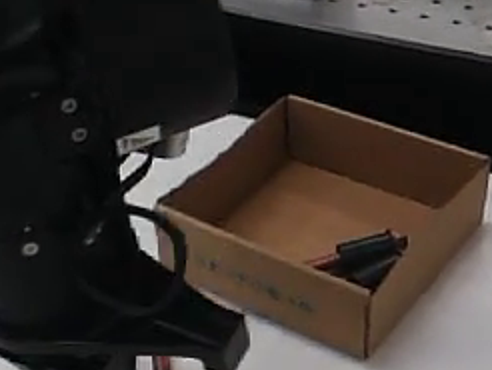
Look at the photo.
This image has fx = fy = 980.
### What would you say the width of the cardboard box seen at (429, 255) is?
16.0 cm.

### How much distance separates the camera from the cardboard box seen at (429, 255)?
56.5 cm.

